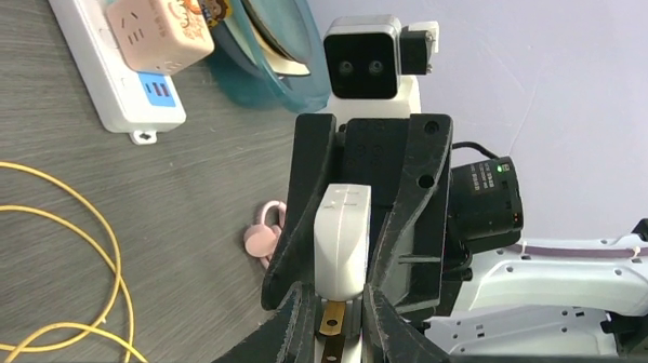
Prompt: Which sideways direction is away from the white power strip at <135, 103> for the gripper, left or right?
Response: Right

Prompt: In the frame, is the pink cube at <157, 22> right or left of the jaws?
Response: Left

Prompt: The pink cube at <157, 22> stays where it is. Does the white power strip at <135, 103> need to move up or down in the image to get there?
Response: Up

